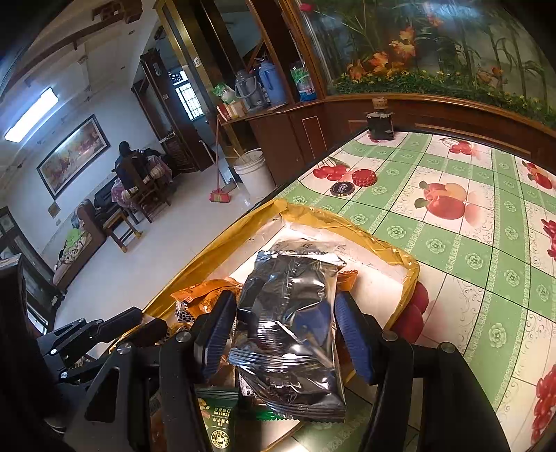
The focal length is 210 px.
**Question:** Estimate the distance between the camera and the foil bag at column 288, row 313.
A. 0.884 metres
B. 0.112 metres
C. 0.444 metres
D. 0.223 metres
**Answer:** B

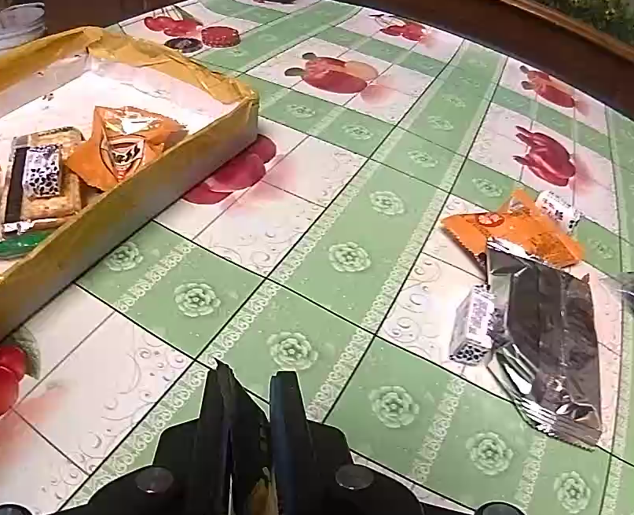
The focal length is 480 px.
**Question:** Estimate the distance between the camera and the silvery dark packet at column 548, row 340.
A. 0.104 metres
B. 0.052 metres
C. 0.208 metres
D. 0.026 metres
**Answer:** C

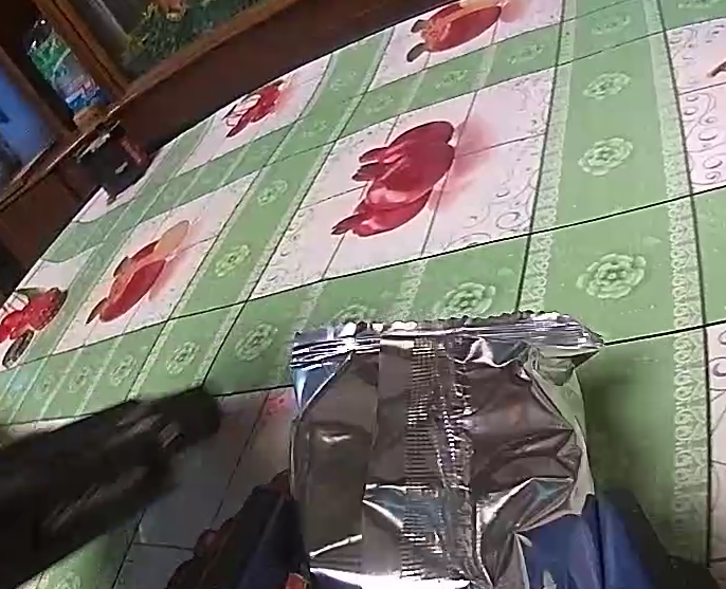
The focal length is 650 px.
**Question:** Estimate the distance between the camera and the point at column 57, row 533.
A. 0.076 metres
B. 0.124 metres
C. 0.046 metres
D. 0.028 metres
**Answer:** B

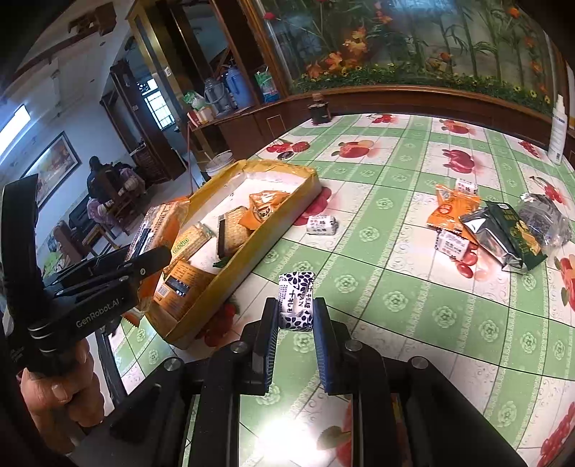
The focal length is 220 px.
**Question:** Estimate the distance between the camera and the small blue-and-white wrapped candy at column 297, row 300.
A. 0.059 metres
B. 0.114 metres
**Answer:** B

